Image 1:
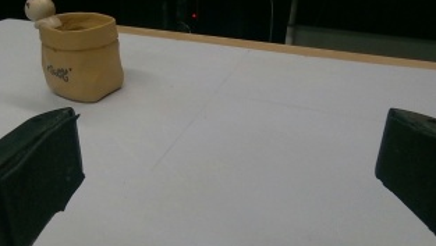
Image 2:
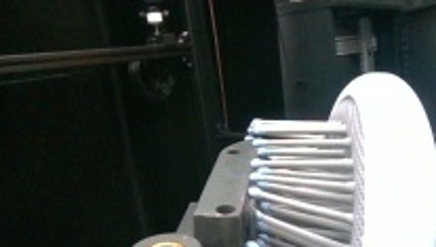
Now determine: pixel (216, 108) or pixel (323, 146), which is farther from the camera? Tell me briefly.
Pixel (216, 108) is the farther one.
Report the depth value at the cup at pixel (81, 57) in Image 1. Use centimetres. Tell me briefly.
It's 28 centimetres away.
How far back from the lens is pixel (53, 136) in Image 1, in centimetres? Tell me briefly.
Around 7 centimetres.
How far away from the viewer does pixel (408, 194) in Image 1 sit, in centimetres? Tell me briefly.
It's about 8 centimetres away.
